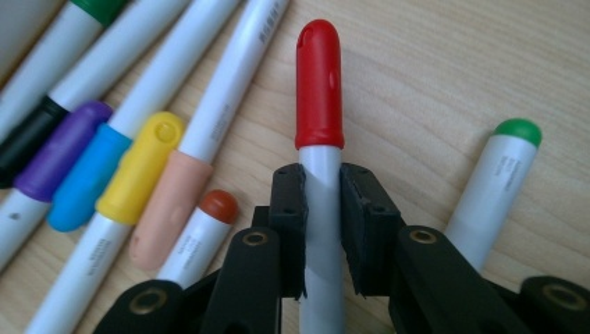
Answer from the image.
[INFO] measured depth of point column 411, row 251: 0.06m
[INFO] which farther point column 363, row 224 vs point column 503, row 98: Point column 503, row 98
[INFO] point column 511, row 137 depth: 0.10m
